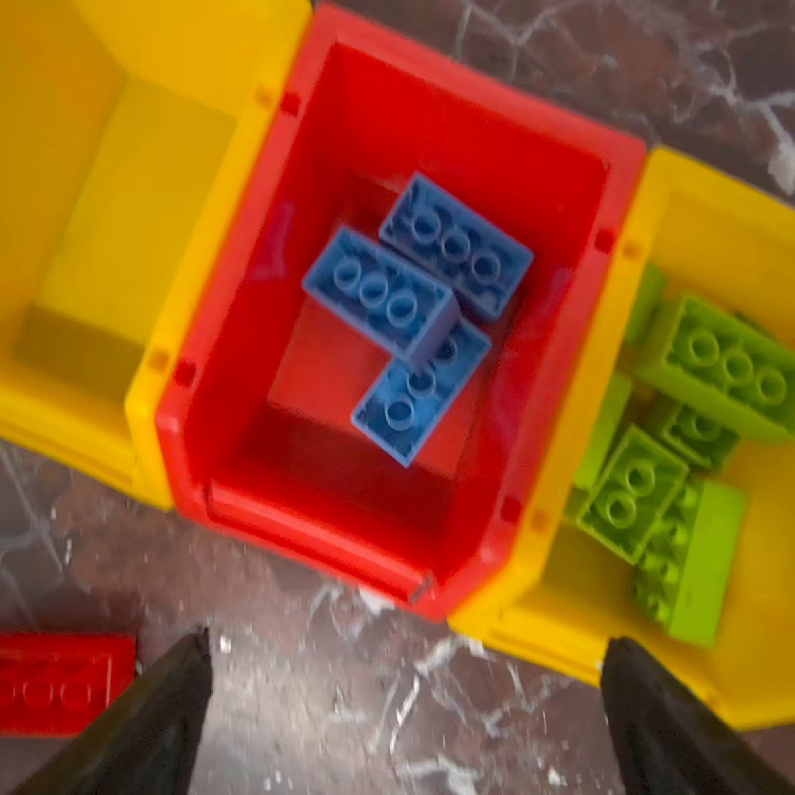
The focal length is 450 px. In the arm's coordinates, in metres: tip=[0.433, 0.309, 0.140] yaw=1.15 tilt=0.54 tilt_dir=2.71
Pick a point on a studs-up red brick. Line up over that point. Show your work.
Studs-up red brick: pixel (12, 686)
Spot straight below the gripper: (393, 552)
Gap right in the image ≈ -0.165 m
Gap up in the image ≈ -0.058 m
Image right, in the arm's axes = (cos(yaw), sin(yaw)) = (cos(1.15), sin(1.15)) = (0.408, 0.913)
Image up, in the arm's axes = (-sin(yaw), cos(yaw)) = (-0.913, 0.408)
Move = gap right × image right + gap up × image up = -0.165 × (0.408, 0.913) + (-0.058) × (-0.913, 0.408) = (-0.014, -0.174) m
Goal = tip + move = (0.433, 0.309) + (-0.014, -0.174) = (0.419, 0.135) m
Distance to move = √((-0.014)² + (-0.174)²) = 0.175 m
Lined up before moving (within 0.02 m)? 0.175 ≥ 0.02, so no
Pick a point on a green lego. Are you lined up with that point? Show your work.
Green lego: pixel (710, 360)
Spot straight below the gripper: (393, 552)
Gap right in the image ≈ 0.127 m
Gap up in the image ≈ 0.071 m
Image right, in the arm's axes = (cos(yaw), sin(yaw)) = (cos(1.15), sin(1.15)) = (0.408, 0.913)
Image up, in the arm's axes = (-sin(yaw), cos(yaw)) = (-0.913, 0.408)
Move = gap right × image right + gap up × image up = 0.127 × (0.408, 0.913) + 0.071 × (-0.913, 0.408) = (-0.013, 0.145) m
Goal = tip + move = (0.433, 0.309) + (-0.013, 0.145) = (0.420, 0.454) m
Distance to move = √((-0.013)² + 0.145²) = 0.146 m
Lined up (within 0.02 m)? 0.146 ≥ 0.02, so no
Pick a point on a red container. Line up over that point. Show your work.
Red container: pixel (277, 459)
Spot straight below the gripper: (393, 552)
Gap right in the image ≈ -0.055 m
Gap up in the image ≈ 0.032 m
Image right, in the arm's axes = (cos(yaw), sin(yaw)) = (cos(1.15), sin(1.15)) = (0.408, 0.913)
Image up, in the arm's axes = (-sin(yaw), cos(yaw)) = (-0.913, 0.408)
Move = gap right × image right + gap up × image up = -0.055 × (0.408, 0.913) + 0.032 × (-0.913, 0.408) = (-0.052, -0.037) m
Goal = tip + move = (0.433, 0.309) + (-0.052, -0.037) = (0.381, 0.272) m
Distance to move = √((-0.052)² + (-0.037)²) = 0.064 m
Lined up before moving (within 0.02 m)? 0.064 ≥ 0.02, so no
